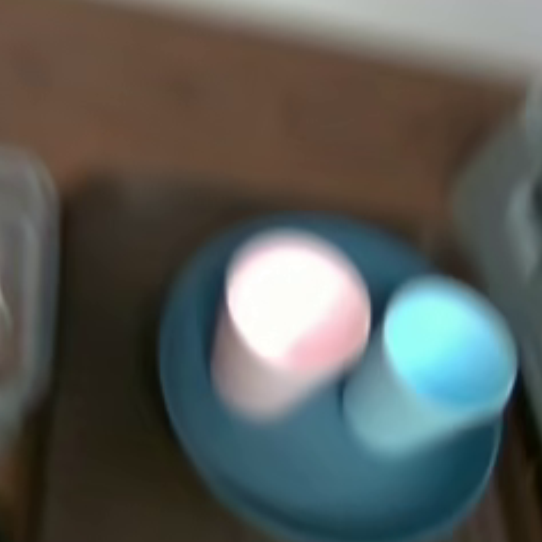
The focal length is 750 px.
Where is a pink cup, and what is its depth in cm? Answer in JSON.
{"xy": [291, 337], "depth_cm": 37.9}
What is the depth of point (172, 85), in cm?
55.3
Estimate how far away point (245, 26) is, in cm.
61.0
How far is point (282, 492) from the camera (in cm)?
41.2
